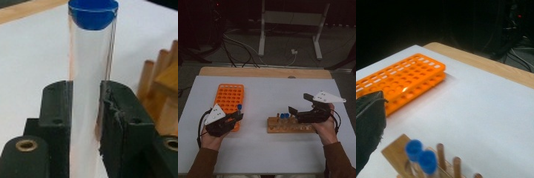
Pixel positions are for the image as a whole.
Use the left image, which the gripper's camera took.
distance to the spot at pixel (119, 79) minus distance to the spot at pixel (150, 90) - 6.1 cm
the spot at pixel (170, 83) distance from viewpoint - 20.7 cm
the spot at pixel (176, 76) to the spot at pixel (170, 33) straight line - 30.2 cm
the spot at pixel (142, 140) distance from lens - 6.8 cm
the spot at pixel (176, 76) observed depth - 21.6 cm
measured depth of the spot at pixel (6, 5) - 211.3 cm
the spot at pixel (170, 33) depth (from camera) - 49.4 cm
